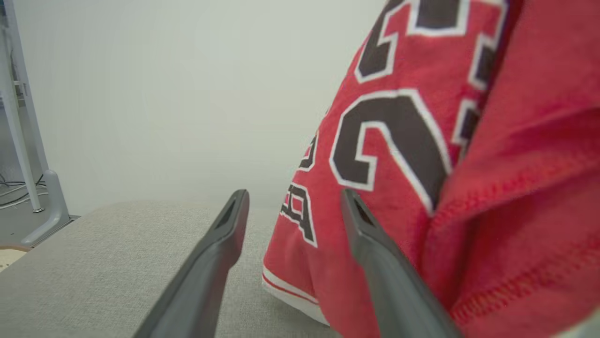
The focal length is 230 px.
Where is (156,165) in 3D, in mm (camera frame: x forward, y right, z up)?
(707, -448, 49)

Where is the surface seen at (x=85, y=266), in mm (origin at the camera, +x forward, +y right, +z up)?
(262, -256, -101)

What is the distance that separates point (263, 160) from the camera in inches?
28.55

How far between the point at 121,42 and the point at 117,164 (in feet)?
1.14

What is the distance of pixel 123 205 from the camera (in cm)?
40.1

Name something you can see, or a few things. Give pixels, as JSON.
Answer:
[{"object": "garment", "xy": [422, 165]}]

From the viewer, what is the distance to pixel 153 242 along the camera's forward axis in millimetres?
315

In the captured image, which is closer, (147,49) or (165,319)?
(165,319)

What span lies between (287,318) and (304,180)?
16.5 centimetres

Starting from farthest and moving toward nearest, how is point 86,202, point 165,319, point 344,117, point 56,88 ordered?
point 86,202 → point 56,88 → point 344,117 → point 165,319

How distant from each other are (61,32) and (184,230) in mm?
680

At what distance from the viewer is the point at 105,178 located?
2.331 feet

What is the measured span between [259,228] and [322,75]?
0.48 metres

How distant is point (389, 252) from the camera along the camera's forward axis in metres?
0.07

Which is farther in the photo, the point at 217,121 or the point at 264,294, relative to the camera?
the point at 217,121

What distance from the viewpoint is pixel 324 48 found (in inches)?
24.35

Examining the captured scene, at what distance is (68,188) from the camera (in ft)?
2.34

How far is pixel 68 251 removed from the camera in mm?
284
